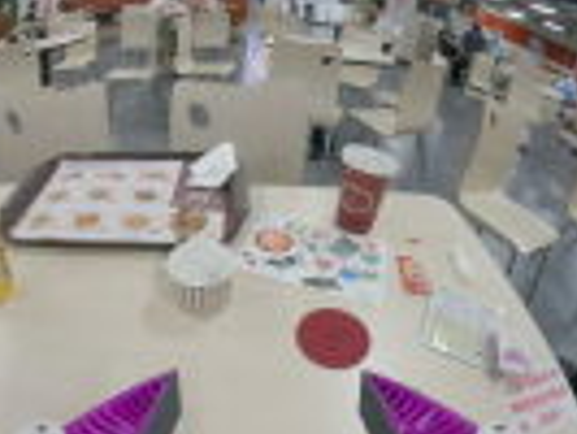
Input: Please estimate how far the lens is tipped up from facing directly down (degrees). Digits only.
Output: 56
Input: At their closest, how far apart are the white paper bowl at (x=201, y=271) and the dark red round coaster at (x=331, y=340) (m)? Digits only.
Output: 0.08
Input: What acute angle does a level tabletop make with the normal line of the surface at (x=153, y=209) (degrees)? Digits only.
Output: 89
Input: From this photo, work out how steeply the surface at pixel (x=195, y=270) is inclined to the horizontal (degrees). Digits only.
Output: 0
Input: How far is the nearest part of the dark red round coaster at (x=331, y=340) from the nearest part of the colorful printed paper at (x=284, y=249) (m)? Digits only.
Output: 0.03
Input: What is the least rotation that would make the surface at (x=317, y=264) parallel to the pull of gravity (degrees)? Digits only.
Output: 88
